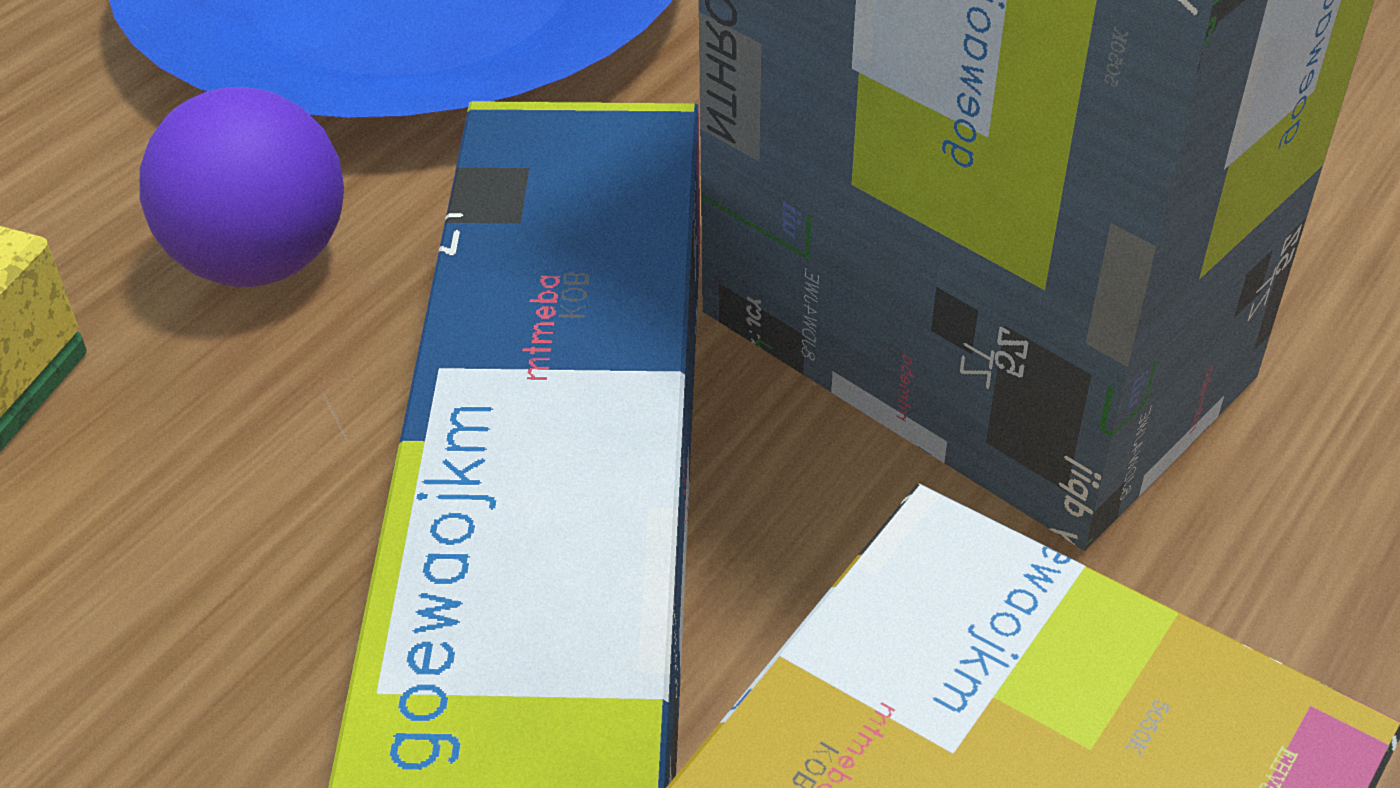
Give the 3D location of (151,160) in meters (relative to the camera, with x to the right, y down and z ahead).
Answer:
(-0.117, -0.050, 0.370)

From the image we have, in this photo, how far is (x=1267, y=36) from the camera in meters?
0.272

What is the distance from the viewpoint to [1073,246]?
0.966 ft

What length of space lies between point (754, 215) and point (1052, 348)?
72 mm

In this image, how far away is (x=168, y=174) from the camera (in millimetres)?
366

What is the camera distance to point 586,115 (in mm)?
372

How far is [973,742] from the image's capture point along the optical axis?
21.5cm

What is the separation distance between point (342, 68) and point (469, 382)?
0.535 feet

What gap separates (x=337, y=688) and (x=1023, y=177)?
0.153 m

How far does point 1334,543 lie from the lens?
339 millimetres

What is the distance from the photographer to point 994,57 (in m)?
0.284

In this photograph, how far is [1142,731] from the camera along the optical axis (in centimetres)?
21.6

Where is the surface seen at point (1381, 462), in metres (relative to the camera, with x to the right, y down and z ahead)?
(0.139, 0.014, 0.354)

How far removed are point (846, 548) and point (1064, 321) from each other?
6.5cm

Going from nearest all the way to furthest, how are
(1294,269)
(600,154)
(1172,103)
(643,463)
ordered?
1. (1172,103)
2. (643,463)
3. (600,154)
4. (1294,269)

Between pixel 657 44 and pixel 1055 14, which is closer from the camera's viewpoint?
pixel 1055 14

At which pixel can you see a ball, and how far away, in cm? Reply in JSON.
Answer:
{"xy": [241, 186], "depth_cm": 36.3}

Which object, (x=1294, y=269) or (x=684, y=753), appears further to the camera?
(x=1294, y=269)
